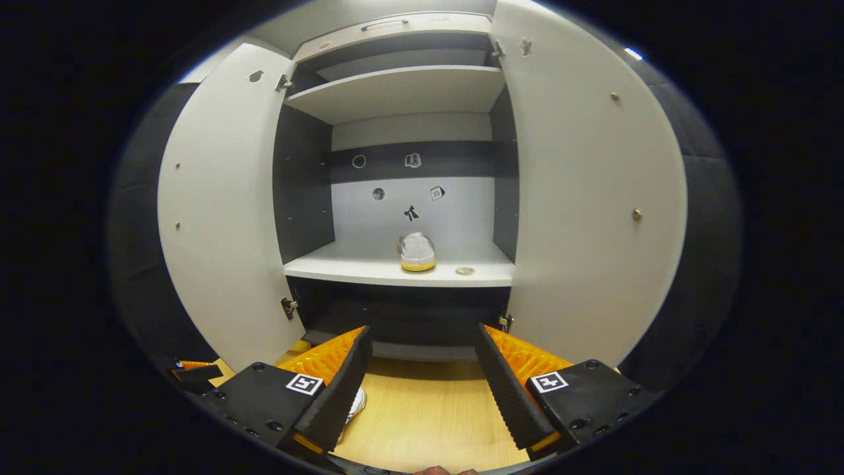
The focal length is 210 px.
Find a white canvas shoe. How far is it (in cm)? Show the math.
Pixel: (423, 256)
Edges: (401, 254), (434, 249)
Size in the image = √((434 - 401)² + (254 - 249)²) = 33 px
Real size ≈ 5.7 cm
Depth = focal length · real size / size in the image = 210 · 5.7 / 33 = 36.3 cm
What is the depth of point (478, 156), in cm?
53.2
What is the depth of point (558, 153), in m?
0.182
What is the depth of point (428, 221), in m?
0.598
